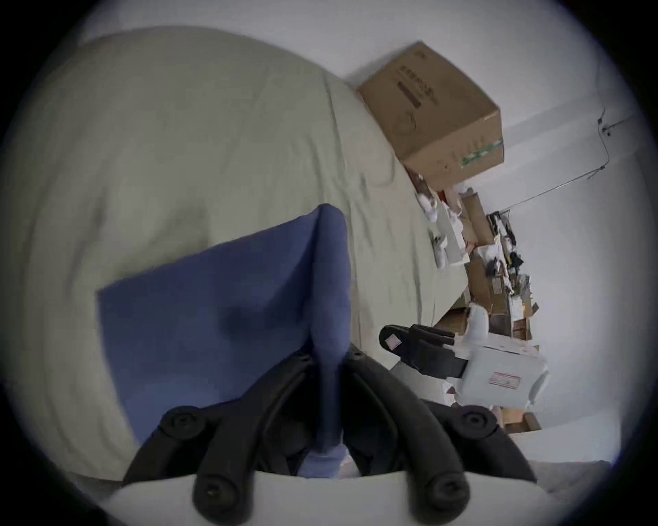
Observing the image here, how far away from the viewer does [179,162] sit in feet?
0.54

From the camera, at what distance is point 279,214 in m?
0.24

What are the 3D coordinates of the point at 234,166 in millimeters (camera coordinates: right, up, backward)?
(-122, 126, -214)

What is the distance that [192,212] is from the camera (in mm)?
168

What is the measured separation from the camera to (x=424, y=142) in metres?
0.61

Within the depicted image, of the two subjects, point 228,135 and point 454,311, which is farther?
point 454,311

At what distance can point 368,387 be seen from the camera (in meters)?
0.07

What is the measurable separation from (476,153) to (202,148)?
40.03 inches

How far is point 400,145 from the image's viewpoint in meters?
0.68

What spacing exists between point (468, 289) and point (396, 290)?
1.17 meters

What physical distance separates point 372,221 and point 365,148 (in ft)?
0.89

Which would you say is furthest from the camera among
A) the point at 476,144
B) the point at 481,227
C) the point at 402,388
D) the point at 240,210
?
the point at 481,227

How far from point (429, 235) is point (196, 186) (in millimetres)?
680

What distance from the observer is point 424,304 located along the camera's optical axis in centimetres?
44.5

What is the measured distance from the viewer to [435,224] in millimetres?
697

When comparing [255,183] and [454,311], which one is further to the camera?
[454,311]

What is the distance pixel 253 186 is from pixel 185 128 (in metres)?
0.14

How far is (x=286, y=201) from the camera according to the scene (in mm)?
253

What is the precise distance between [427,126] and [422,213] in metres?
0.37

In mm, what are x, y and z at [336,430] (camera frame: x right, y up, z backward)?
(4, -88, -78)

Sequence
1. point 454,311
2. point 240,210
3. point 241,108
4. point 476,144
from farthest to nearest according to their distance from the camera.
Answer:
point 454,311 → point 476,144 → point 241,108 → point 240,210

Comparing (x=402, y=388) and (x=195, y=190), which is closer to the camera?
(x=402, y=388)

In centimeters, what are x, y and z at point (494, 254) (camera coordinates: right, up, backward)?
(140.7, 8.2, -128.1)
